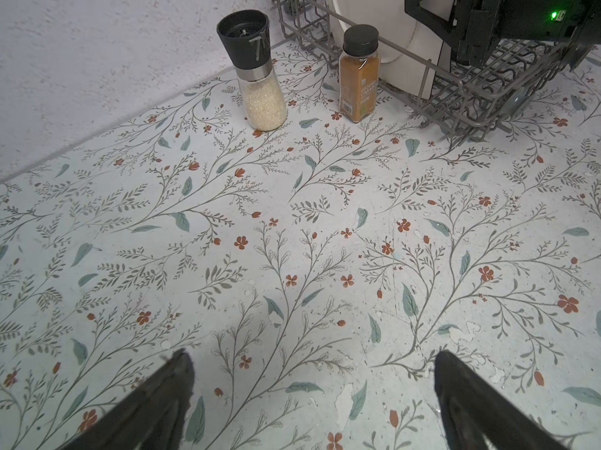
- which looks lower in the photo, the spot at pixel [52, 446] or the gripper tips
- In the photo, the spot at pixel [52, 446] appears lower than the gripper tips.
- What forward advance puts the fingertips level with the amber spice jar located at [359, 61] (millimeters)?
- Approximately 303 millimeters.
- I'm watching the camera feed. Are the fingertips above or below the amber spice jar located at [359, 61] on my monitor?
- In the photo, the fingertips are below the amber spice jar located at [359, 61].
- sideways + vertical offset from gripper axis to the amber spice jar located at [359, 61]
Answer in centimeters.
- It's 5.8 centimeters right and 11.6 centimeters up.
